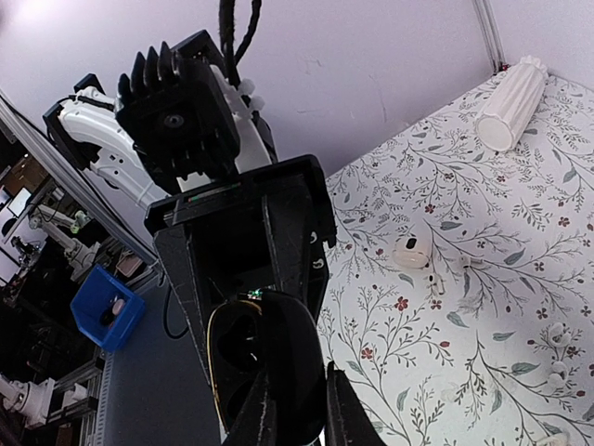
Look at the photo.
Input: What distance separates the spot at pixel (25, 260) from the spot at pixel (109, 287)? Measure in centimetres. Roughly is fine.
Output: 320 cm
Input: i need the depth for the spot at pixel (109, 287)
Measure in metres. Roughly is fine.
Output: 0.76 m
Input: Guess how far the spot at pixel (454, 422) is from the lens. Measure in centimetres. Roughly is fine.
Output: 25 cm
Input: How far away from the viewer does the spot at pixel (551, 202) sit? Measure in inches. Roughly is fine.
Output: 13 in
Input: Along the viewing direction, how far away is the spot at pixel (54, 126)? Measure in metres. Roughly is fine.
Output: 0.31 m
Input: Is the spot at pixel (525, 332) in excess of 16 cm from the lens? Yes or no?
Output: Yes
